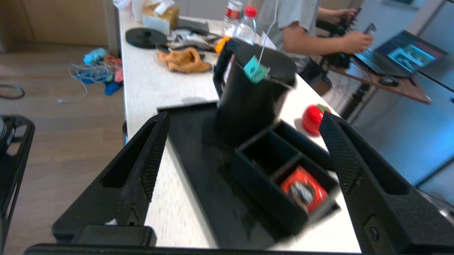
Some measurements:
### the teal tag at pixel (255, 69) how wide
Around 3.9cm

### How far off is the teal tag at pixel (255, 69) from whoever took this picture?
Around 37.0cm

